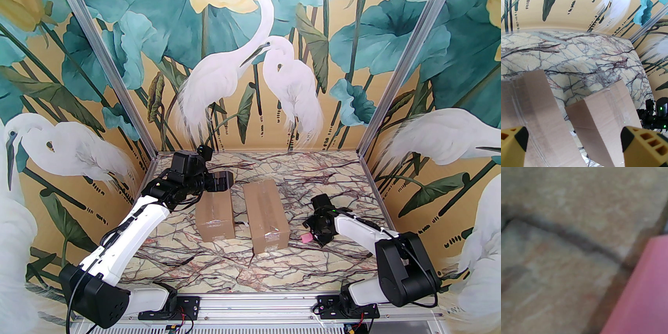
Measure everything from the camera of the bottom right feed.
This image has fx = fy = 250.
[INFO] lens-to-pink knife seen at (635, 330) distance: 7 centimetres
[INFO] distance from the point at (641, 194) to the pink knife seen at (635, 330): 4 centimetres
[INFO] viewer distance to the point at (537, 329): 8 centimetres
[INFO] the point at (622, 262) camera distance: 8 centimetres
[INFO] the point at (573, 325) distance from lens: 8 centimetres
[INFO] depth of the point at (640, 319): 7 centimetres
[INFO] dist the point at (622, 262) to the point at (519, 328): 4 centimetres
